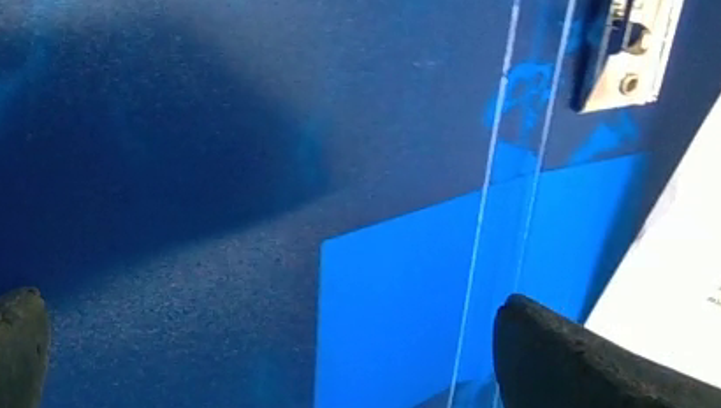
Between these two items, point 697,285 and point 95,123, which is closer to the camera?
point 95,123

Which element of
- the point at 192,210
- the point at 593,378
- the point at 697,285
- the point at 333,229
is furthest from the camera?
the point at 697,285

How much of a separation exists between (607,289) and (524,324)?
0.14 metres

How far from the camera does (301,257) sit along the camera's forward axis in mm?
188

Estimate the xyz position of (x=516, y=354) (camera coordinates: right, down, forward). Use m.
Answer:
(0.027, 0.027, 0.139)

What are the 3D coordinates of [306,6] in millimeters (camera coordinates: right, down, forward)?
(-11, -41, 157)

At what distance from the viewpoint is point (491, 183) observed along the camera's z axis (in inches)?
8.21

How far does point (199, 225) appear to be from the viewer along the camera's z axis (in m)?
0.17

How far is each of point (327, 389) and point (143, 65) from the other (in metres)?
0.11

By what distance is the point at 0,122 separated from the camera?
0.444 ft

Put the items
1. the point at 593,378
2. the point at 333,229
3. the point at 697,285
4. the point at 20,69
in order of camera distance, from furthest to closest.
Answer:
the point at 697,285 > the point at 333,229 > the point at 20,69 > the point at 593,378

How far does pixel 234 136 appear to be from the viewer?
0.533 ft

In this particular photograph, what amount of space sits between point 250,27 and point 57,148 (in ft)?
0.15

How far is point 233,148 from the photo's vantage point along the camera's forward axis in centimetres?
16.3

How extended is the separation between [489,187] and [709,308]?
96 millimetres

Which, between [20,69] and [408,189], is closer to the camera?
[20,69]

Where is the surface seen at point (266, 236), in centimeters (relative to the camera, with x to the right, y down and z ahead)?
(-2.3, 0.8, 17.9)

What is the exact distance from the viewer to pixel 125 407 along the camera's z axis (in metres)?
0.18

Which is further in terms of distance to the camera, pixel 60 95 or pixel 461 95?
pixel 461 95

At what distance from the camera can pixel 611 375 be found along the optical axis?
0.10 meters

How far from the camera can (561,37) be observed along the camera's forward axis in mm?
197

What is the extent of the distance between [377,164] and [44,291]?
0.269 feet

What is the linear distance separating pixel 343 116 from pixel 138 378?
80 mm
